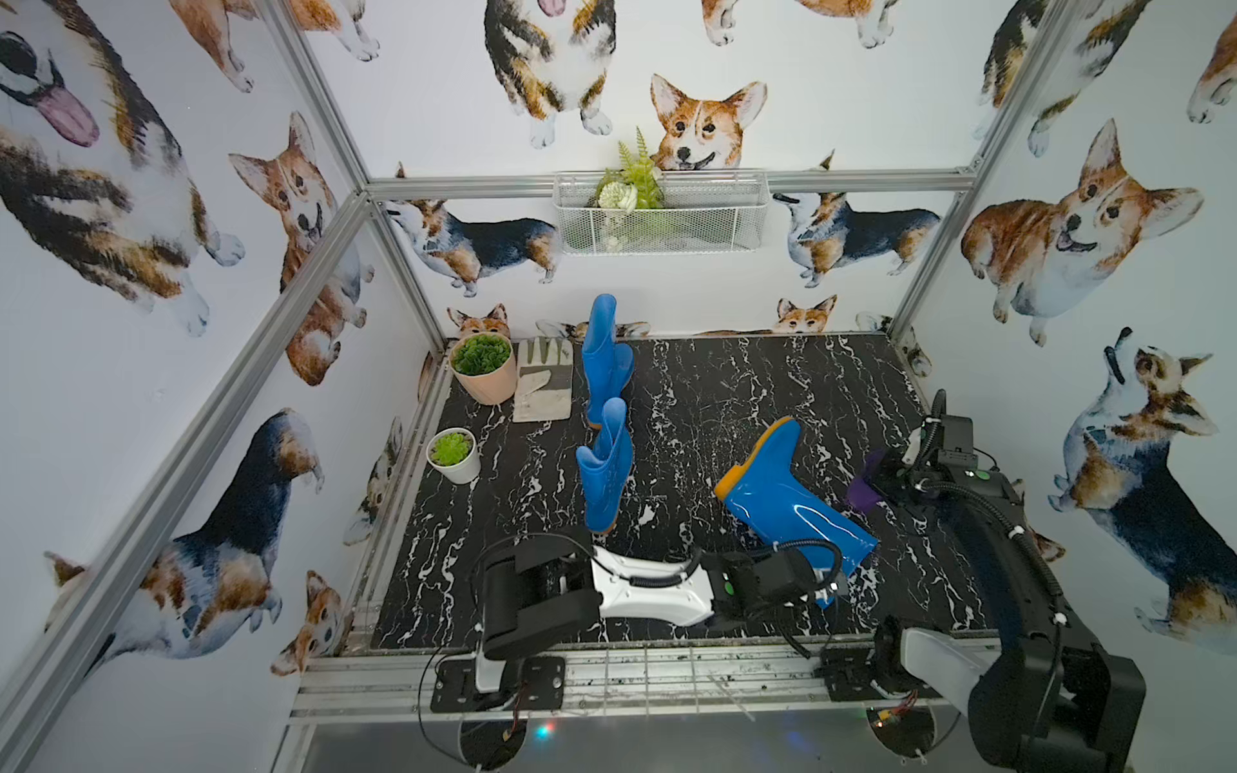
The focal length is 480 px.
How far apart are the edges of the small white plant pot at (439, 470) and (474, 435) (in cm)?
9.1
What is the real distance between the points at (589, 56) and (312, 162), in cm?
50.2
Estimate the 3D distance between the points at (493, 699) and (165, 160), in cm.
76.9
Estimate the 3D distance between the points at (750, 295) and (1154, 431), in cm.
75.0
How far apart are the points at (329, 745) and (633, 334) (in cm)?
97.1
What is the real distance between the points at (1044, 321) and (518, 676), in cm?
99.6
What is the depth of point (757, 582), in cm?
61.1
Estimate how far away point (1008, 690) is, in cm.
42.0
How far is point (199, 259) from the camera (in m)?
0.594
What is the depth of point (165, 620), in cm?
54.3
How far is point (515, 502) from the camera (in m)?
0.957
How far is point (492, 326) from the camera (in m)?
1.244
